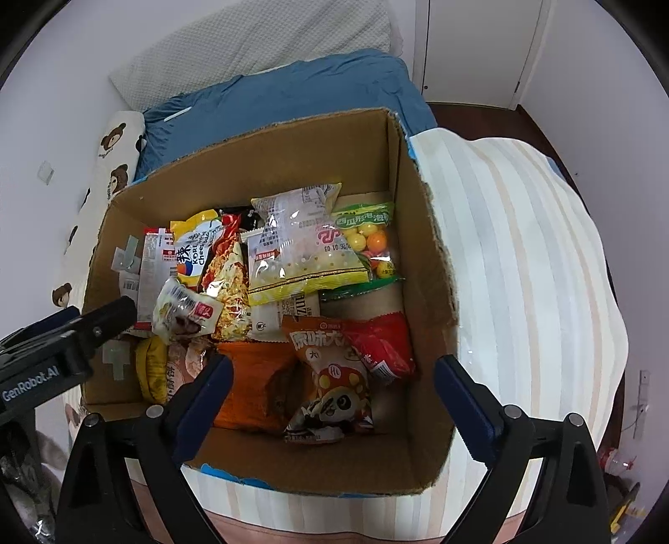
Q1. Can you see the red packet? (yes/no)
A1. yes

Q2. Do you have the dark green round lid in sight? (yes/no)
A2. no

Q3. Find the depth of the open cardboard box at (268, 151). Answer in a sentence. Answer "null" if you can't see it.
A3. I'd say 0.223 meters.

